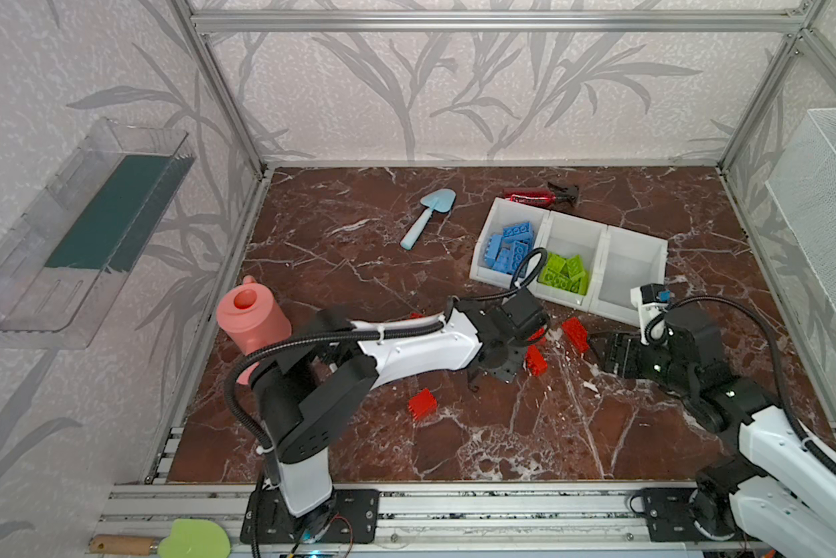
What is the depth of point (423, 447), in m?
0.820
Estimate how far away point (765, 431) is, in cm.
55.6
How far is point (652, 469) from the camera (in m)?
0.798
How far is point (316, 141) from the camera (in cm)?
122.0
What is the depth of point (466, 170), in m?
1.217
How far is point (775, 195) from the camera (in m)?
0.909
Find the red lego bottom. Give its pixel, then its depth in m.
(423, 404), 0.840 m
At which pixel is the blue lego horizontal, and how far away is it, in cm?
(524, 231), 104.3 cm
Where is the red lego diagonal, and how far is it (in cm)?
(575, 329), 92.8 cm
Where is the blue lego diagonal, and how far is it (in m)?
(492, 247), 1.042 m
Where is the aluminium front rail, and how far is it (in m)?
(443, 515), 0.764 m
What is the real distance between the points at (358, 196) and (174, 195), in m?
0.464
